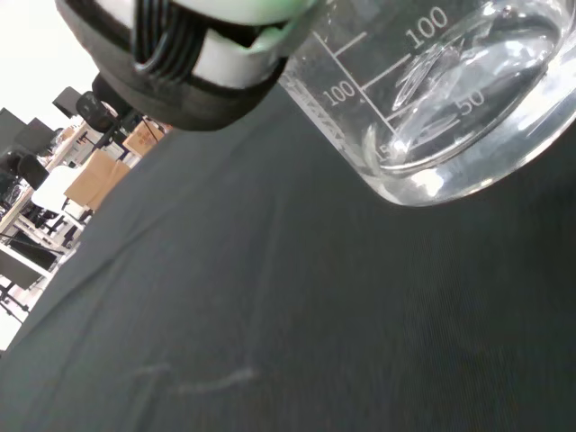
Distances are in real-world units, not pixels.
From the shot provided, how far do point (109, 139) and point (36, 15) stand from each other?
149.2 centimetres

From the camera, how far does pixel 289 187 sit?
315 mm

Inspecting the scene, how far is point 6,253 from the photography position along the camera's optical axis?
4.435m

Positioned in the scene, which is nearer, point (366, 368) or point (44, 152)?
point (366, 368)

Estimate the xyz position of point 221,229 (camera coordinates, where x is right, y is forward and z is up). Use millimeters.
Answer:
(-45, 357, -8)

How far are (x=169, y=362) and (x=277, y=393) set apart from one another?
0.103 meters

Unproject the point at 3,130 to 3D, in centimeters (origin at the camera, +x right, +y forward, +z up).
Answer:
(-296.2, 573.0, 88.9)

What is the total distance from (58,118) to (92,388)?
6.361 metres

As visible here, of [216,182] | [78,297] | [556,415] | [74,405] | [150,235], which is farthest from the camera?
[78,297]

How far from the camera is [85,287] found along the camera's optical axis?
0.544 metres

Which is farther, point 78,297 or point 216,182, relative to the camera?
point 78,297

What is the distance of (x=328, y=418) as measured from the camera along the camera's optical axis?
169mm

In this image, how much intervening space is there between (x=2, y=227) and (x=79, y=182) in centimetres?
281.4

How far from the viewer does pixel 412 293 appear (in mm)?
176

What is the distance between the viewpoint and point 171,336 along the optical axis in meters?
0.302

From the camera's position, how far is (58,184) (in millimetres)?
2711

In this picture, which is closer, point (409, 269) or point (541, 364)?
point (541, 364)

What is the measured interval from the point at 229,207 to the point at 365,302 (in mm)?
200

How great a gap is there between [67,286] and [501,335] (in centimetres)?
56.3

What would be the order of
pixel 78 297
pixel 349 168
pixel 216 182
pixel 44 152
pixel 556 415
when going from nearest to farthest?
1. pixel 556 415
2. pixel 349 168
3. pixel 216 182
4. pixel 78 297
5. pixel 44 152

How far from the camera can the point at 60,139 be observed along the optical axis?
6118 millimetres

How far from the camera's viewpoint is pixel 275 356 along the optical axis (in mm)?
212

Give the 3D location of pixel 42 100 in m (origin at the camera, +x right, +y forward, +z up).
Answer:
(-2.685, 6.025, 1.268)
